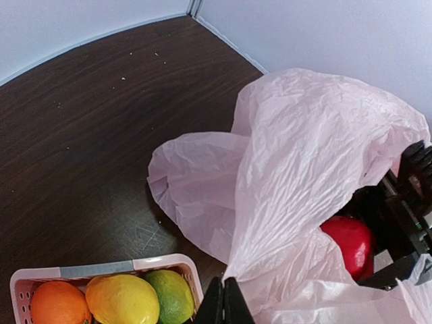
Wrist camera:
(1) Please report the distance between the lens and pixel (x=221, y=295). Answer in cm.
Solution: 7.6 cm
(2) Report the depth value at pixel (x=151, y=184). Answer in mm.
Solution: 320 mm
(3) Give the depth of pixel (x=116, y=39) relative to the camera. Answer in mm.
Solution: 444 mm
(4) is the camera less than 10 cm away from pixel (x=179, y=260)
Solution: No
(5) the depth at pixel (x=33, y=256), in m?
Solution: 0.221 m
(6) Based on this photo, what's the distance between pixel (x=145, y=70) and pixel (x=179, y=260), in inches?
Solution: 15.2 in
